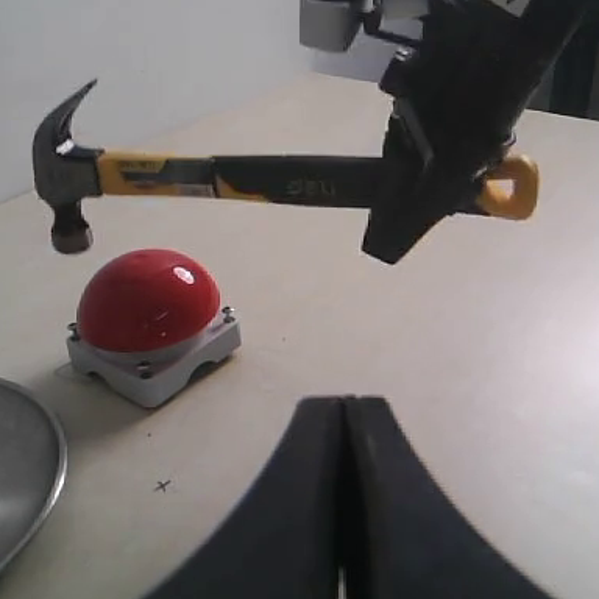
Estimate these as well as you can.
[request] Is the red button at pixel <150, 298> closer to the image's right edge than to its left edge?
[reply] No
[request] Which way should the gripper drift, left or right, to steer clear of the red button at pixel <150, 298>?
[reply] Right
